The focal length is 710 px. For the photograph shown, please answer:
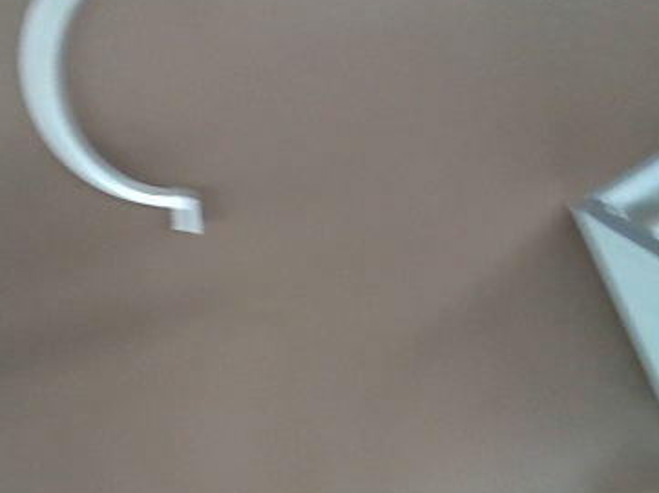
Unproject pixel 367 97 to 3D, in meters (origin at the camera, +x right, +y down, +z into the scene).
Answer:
(0.025, -0.099, 0.487)

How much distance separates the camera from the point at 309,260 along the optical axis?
1.710ft

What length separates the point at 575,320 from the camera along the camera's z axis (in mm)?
586

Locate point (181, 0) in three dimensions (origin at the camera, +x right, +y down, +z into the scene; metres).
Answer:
(-0.092, -0.151, 0.445)

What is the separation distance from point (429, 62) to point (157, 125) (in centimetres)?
18.6

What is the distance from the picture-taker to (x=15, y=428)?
0.522 metres

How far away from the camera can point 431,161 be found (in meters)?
0.513

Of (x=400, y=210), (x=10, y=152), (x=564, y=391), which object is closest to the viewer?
(x=10, y=152)

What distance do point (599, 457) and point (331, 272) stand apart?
0.322 meters

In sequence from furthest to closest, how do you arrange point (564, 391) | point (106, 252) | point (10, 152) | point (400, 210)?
point (564, 391), point (400, 210), point (106, 252), point (10, 152)

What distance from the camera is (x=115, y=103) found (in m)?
0.460

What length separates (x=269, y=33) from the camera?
0.462 metres

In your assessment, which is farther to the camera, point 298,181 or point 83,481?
point 83,481

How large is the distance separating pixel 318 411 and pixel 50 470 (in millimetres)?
221

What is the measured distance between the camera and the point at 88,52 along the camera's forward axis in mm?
445

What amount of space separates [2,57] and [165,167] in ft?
0.392

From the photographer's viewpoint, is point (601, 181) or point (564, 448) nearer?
point (601, 181)

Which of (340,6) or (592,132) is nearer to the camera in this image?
(340,6)

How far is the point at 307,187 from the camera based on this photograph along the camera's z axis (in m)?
0.502

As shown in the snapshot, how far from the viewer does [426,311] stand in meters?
0.555

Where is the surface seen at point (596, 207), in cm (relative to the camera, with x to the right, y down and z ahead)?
(19.2, -2.7, 52.8)

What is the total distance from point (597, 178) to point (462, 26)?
6.19 inches

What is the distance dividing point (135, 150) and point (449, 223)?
231 millimetres
